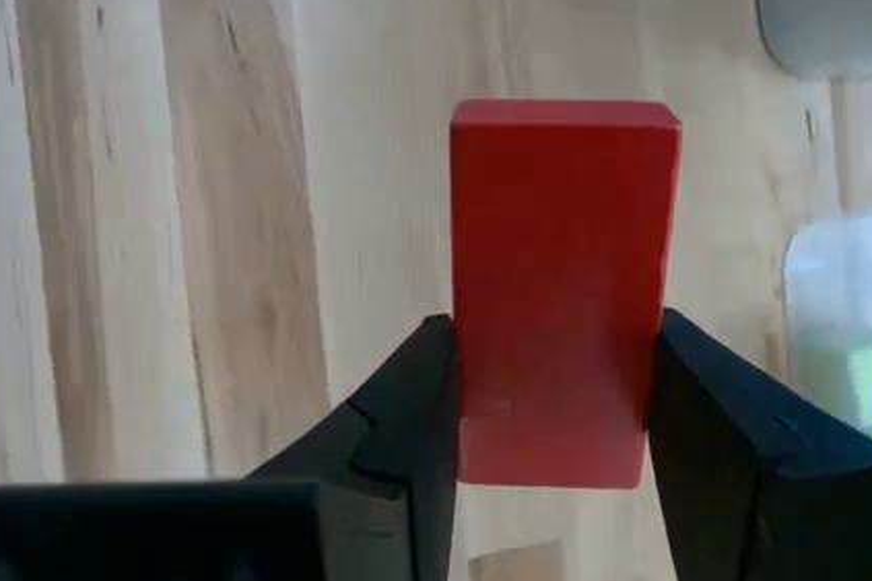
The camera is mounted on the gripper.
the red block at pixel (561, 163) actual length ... 5.8 cm
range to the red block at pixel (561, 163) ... 8.7 cm
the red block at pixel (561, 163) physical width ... 2.9 cm
